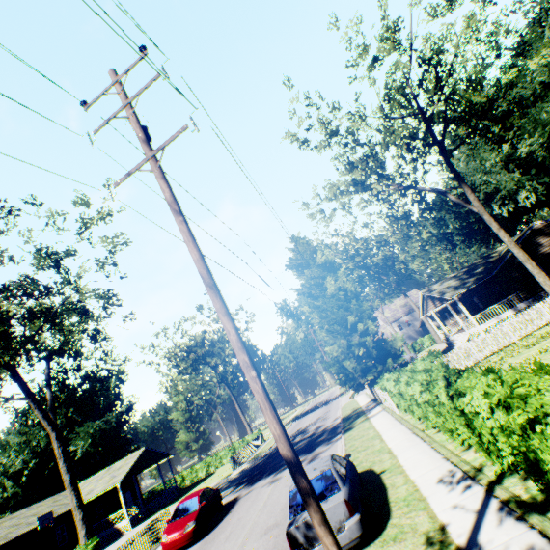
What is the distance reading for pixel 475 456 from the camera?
26.9 feet

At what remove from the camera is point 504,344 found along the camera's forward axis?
18.9m

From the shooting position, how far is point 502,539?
4.95 meters

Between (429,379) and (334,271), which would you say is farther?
(334,271)

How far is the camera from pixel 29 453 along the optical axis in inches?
1716

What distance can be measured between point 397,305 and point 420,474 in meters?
66.2

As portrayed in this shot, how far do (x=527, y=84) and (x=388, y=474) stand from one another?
4427cm

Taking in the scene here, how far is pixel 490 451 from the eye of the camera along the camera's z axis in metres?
7.48

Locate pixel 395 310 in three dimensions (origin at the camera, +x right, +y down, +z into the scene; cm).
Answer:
(2711, 794, 6932)

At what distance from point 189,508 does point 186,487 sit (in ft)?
103

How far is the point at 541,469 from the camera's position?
5150mm

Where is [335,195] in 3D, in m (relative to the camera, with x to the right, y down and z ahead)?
(5.57, -7.31, 28.44)

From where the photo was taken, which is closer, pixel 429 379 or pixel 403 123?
pixel 429 379

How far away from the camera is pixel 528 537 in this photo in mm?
4719

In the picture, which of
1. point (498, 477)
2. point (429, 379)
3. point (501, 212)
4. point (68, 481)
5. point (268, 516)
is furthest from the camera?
point (501, 212)

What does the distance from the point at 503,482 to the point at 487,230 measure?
1667 inches

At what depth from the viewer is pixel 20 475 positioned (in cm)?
4263

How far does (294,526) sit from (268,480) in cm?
1387

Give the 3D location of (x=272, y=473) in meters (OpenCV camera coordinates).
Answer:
(-0.14, 13.07, 20.22)

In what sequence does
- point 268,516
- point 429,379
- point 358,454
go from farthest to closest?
point 358,454 > point 268,516 > point 429,379

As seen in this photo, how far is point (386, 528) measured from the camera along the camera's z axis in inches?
275

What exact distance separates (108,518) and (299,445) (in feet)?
85.8

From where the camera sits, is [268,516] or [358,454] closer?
[268,516]
